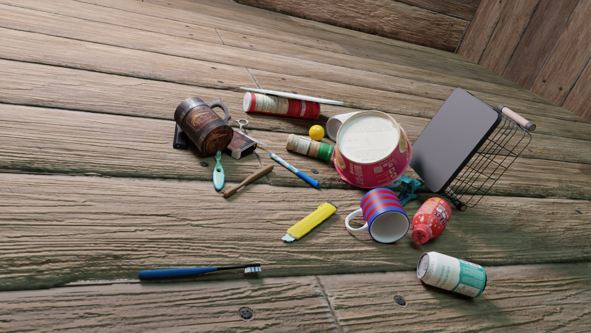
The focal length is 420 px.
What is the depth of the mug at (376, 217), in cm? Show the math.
Edges: (344, 221), (409, 222)
True size ≈ 12.2 cm
Apparent size = √((409 − 344)² + (222 − 221)²) = 65 px
Distance from the camera = focal length × true size / apparent size = 420 × 12.2 / 65 = 78.8 cm
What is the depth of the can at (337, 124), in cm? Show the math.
Edges: (357, 111), (333, 141)
True size ≈ 10.6 cm
Apparent size = √((357 − 333)² + (141 − 111)²) = 38 px
Distance from the camera = focal length × true size / apparent size = 420 × 10.6 / 38 = 117.2 cm
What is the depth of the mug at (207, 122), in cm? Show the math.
Edges: (202, 100), (203, 155)
True size ≈ 11.6 cm
Apparent size = √((203 − 202)² + (155 − 100)²) = 55 px
Distance from the camera = focal length × true size / apparent size = 420 × 11.6 / 55 = 88.6 cm
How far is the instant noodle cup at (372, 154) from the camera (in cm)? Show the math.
Edges: (333, 151), (412, 151)
True size ≈ 17.5 cm
Apparent size = 412 − 333 = 79 px
Distance from the camera = focal length × true size / apparent size = 420 × 17.5 / 79 = 93.0 cm
